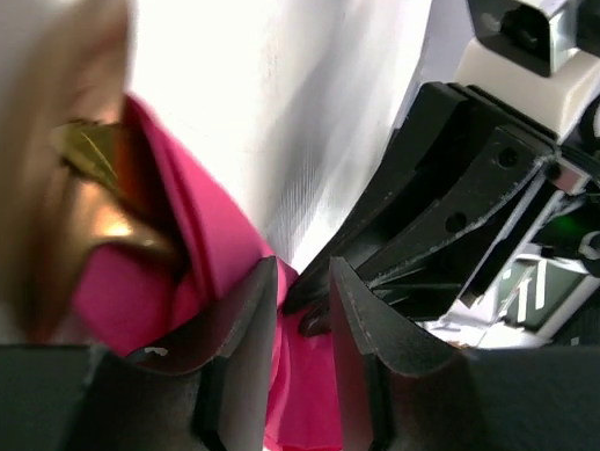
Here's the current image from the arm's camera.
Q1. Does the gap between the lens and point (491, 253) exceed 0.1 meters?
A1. Yes.

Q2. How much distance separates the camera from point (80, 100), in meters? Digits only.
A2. 0.079

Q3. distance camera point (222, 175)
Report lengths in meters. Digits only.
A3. 0.154

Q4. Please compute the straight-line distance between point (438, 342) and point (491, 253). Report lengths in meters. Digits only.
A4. 0.163

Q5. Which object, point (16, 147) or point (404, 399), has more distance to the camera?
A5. point (16, 147)

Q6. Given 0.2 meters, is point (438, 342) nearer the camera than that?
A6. Yes.

